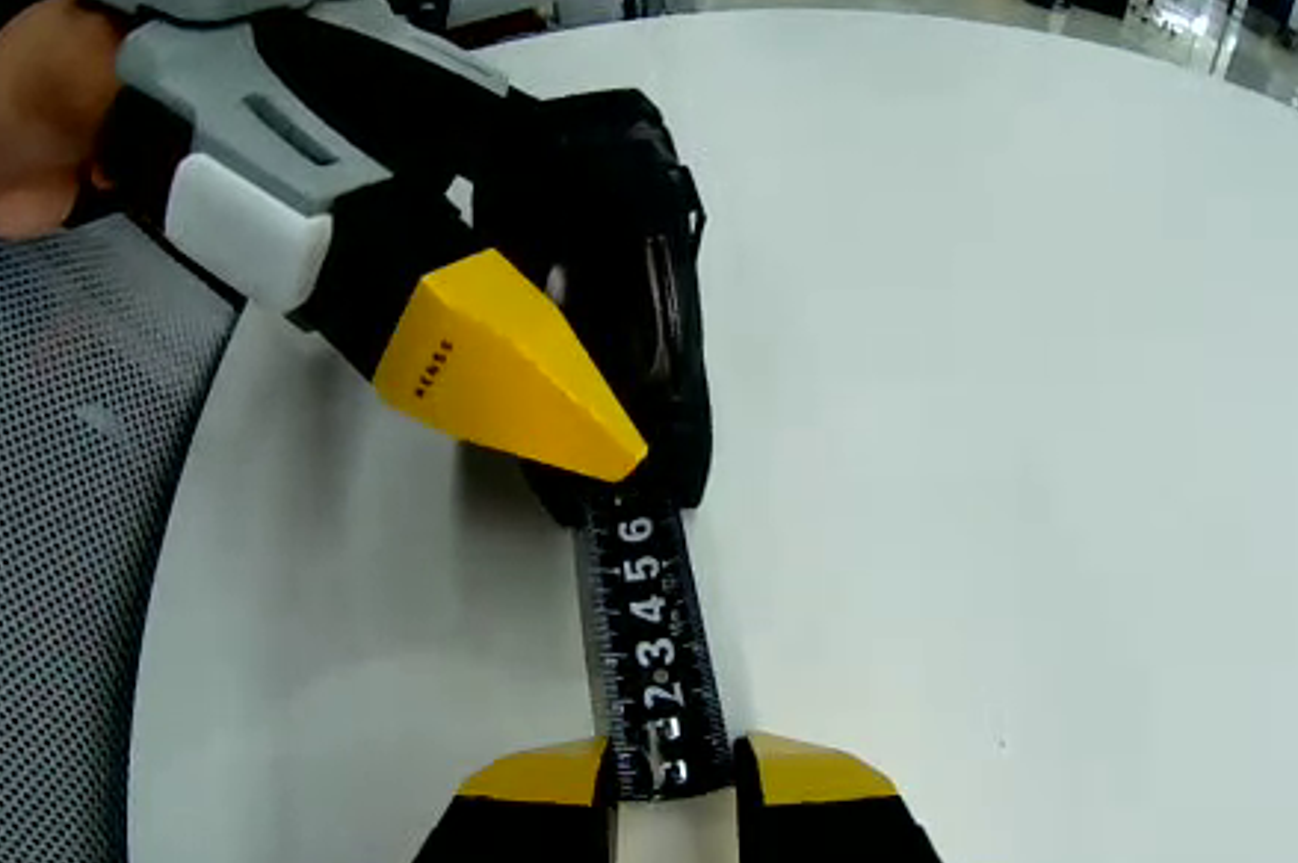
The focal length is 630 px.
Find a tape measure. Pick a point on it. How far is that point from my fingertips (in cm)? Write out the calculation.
Where the fingertips would meet: pixel (679, 730), depth: about 12.5 cm
Tape measure: pixel (646, 636), depth: about 11.8 cm
Forward = object depth - fingertip depth = 11.8 - 12.5 = -0.7 cm
Right of the fingertips: about -0.7 cm
Down from the fingertips: about -2.4 cm
Distance = sqrt(forward^2 + right^2 + down^2) = sqrt((-0.7)^2 + (-0.7)^2 + (-2.4)^2) = 2.6 cm
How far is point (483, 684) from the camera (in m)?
0.136
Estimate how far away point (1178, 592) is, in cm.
13.0
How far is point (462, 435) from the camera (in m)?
0.107
